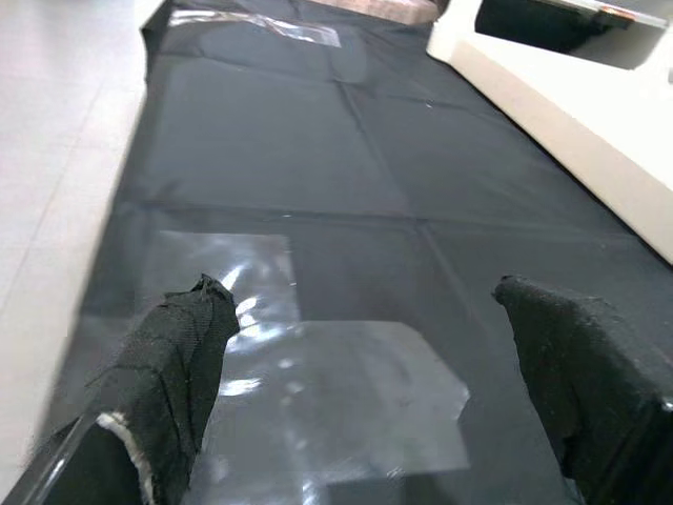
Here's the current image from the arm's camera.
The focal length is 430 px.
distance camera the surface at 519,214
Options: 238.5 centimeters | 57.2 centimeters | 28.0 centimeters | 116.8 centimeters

28.0 centimeters

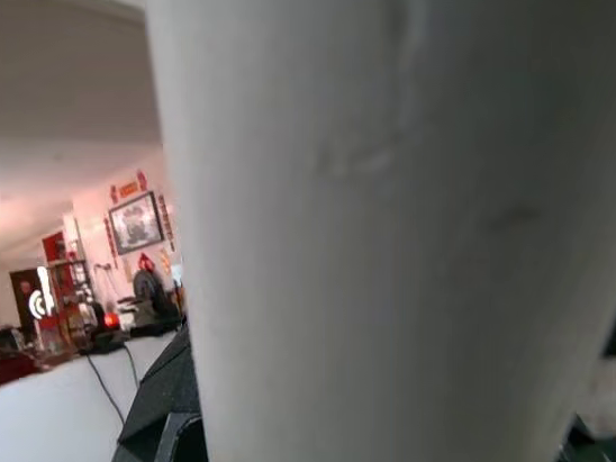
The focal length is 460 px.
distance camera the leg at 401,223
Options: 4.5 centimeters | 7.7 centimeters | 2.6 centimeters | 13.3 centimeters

4.5 centimeters

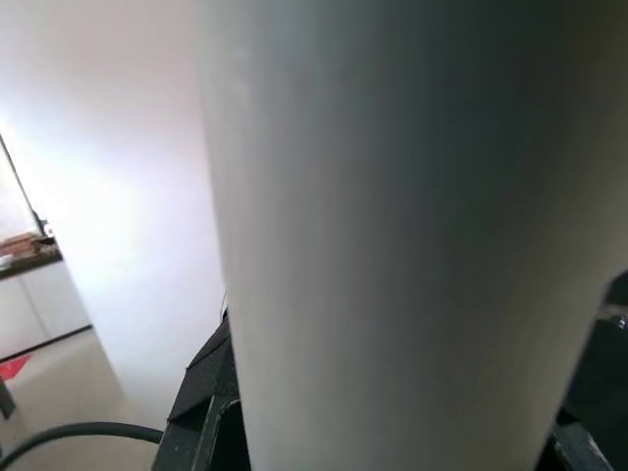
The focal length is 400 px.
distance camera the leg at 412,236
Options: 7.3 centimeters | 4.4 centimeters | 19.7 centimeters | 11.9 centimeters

4.4 centimeters

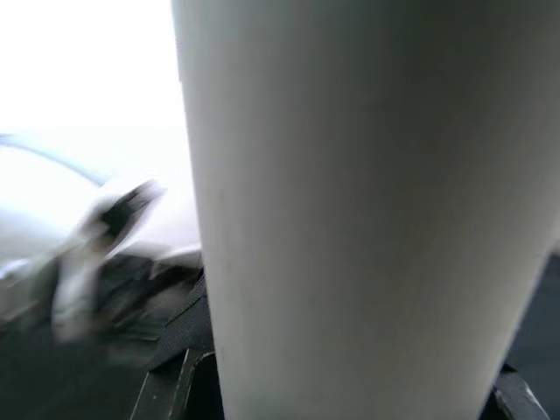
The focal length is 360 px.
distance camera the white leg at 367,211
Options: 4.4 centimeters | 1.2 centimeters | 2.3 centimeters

4.4 centimeters

